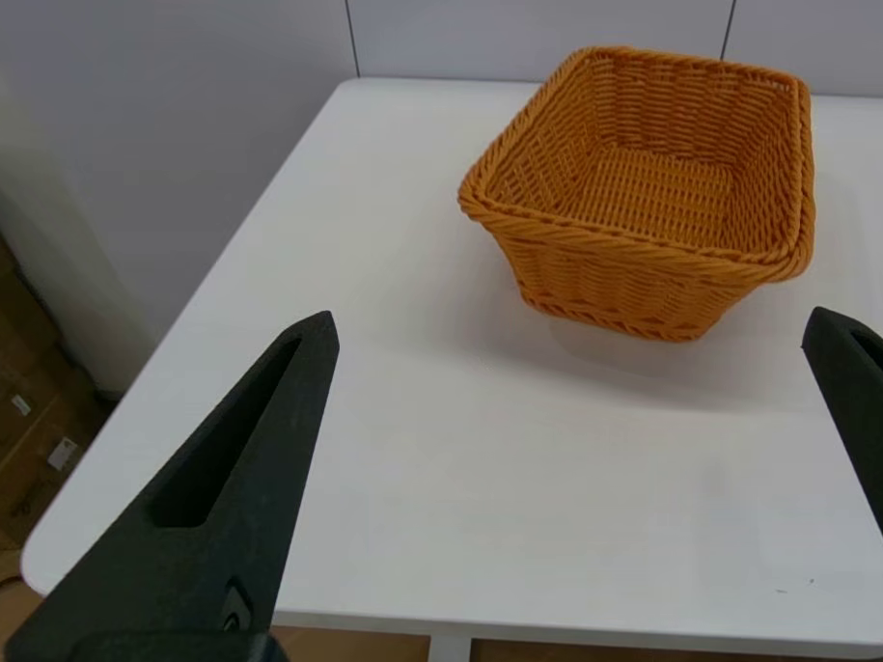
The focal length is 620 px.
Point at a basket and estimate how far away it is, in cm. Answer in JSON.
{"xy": [638, 186], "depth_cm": 53.2}
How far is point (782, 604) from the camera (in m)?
0.282
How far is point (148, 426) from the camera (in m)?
0.337
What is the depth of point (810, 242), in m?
0.334
